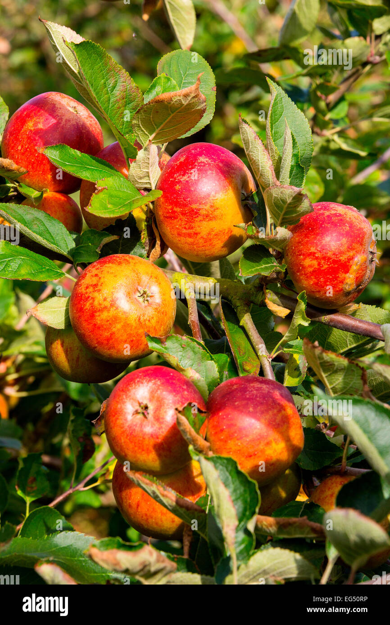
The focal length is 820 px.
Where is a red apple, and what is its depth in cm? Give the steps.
Location: (203, 202)
Edges: (198, 262), (207, 143)
Apparent span = √((207 − 198)² + (262 − 143)²) = 119 px
Physical span ≈ 7.3 cm
Depth = focal length × physical span / apparent span = 820 × 7.3 / 119 = 50.3 cm
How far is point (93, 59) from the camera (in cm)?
49.1
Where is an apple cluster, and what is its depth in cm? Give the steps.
Location: (226, 429)
Edges: (111, 447), (301, 432)
Apparent span = √((301 − 111)² + (447 − 432)²) = 191 px
Physical span ≈ 10.4 cm
Depth = focal length × physical span / apparent span = 820 × 10.4 / 191 = 44.6 cm
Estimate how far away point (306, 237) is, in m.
0.505
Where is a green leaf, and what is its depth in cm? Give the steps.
Location: (112, 91)
Edges: (83, 41), (135, 154)
Apparent span = √((135 − 83)² + (154 − 41)²) = 124 px
Physical span ≈ 7.5 cm
Depth = focal length × physical span / apparent span = 820 × 7.5 / 124 = 49.6 cm
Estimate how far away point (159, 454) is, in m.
0.442
